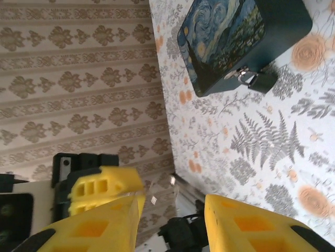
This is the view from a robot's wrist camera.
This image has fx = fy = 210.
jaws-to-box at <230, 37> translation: 7.6cm to the right, 6.5cm up, 20.4cm forward
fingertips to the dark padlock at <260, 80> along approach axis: 21.4cm
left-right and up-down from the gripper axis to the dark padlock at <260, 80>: 12.8cm to the right, 0.9cm up
